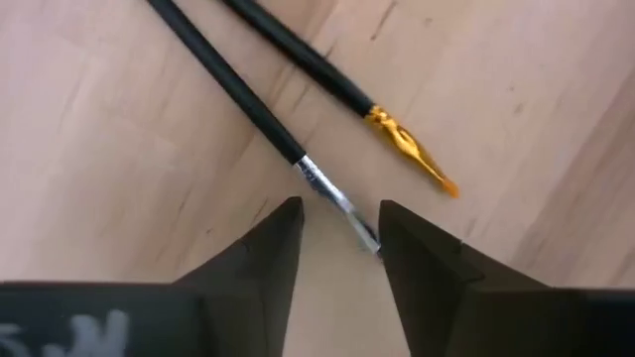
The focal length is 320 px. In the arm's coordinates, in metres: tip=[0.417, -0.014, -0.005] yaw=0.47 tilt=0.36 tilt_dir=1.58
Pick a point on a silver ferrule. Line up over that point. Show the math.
Silver ferrule: at (327, 188)
Going straight down, the gripper lands at: (343, 232)
Error right in the image: about -0.007 m
Error up in the image: about 0.016 m
Image right, in the arm's axes = (cos(yaw), sin(yaw)) = (cos(0.47), sin(0.47)) = (0.892, 0.453)
Image up, in the arm's axes = (-sin(yaw), cos(yaw)) = (-0.453, 0.892)
Move = error right * image right + error up * image up = -0.007 * (0.892, 0.453) + 0.016 * (-0.453, 0.892) = (-0.013, 0.011) m
Target = tip + move = (0.417, -0.014) + (-0.013, 0.011) = (0.404, -0.003) m
Distance to move = sqrt((-0.013)^2 + 0.011^2) = 0.017 m
Lined up already (within 0.02 m)? 0.017 < 0.02, so yes
